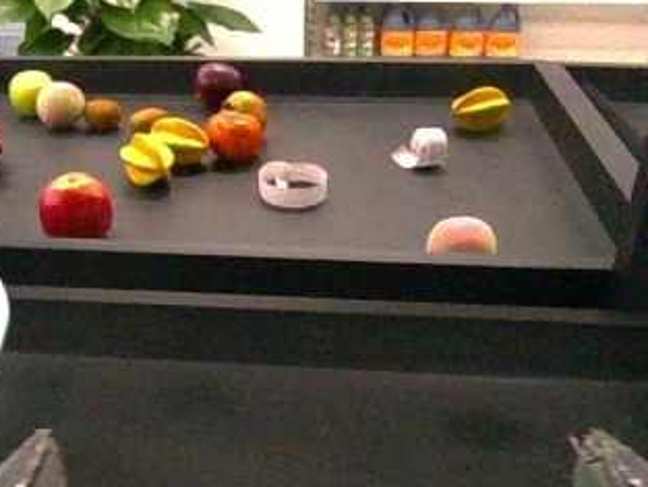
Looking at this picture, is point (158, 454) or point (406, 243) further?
point (406, 243)

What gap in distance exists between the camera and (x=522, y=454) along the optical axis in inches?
28.51

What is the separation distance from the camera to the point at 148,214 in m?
1.10

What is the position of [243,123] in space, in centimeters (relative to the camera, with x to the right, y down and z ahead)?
(-12.3, -18.2, 124.9)

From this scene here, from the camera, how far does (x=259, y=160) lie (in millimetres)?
1263

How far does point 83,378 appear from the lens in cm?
78.2

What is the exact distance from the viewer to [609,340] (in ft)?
2.65

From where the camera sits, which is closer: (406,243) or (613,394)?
(613,394)

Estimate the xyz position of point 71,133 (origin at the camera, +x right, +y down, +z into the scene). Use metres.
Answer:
(-0.417, -0.182, 1.332)

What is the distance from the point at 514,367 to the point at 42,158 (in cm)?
79.3

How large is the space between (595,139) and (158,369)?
2.396ft

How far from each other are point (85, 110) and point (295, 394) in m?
0.79

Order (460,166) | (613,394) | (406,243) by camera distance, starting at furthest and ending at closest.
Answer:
(460,166) > (406,243) > (613,394)

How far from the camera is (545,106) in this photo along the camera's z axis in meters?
1.41

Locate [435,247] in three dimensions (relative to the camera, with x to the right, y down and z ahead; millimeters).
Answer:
(129, 5, 984)

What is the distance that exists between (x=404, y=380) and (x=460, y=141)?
63.2 cm

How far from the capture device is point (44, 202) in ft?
3.33

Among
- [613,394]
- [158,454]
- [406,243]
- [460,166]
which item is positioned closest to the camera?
[158,454]

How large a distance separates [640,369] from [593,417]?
0.09 meters

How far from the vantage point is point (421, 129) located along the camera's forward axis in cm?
127.1

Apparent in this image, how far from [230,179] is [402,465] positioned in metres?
0.60

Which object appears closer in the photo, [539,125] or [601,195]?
[601,195]

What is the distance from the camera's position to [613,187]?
3.561 feet
